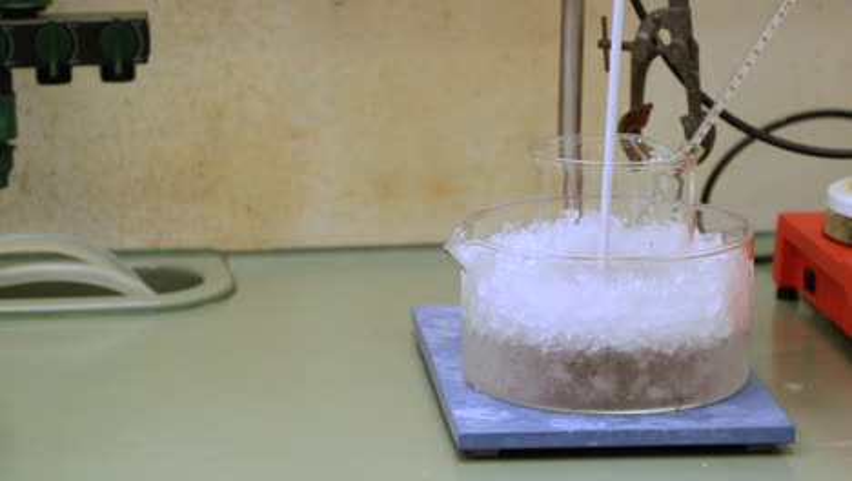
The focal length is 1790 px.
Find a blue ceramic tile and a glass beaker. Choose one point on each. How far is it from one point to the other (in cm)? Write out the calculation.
Blue ceramic tile: at (583, 427), depth ≈ 113.7 cm
Glass beaker: at (603, 305), depth ≈ 114.5 cm
Gap in the image plane ≈ 7.8 cm
Depth gap = 114.5 - 113.7 = 0.8 cm
Distance = √(gap in the image plane² + depth gap²) = √(7.8² + 0.8²) = 7.8 cm
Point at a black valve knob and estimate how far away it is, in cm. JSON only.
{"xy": [53, 53], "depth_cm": 137.3}
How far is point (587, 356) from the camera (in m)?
1.149
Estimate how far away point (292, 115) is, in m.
1.534
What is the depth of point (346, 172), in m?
1.555
